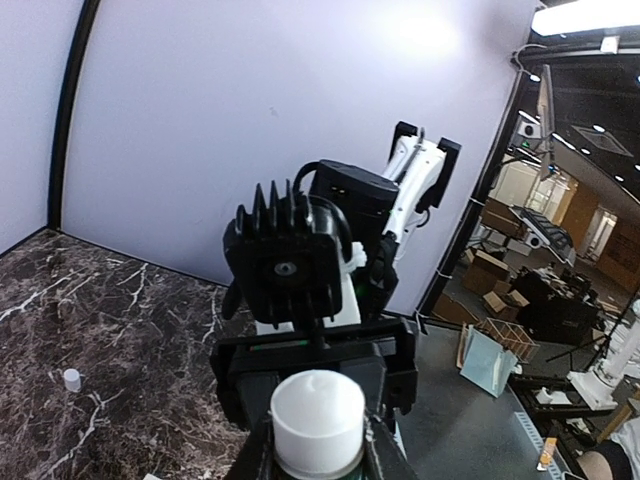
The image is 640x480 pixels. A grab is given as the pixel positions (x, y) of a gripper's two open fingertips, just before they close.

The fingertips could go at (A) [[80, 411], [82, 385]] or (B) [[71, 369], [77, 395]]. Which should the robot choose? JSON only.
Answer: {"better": "B", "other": "finger_hits_object"}

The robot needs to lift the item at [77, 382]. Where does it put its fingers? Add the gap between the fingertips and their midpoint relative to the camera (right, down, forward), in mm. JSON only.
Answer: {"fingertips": [[58, 384], [87, 381]], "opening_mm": 45, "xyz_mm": [-333, 197, 370]}

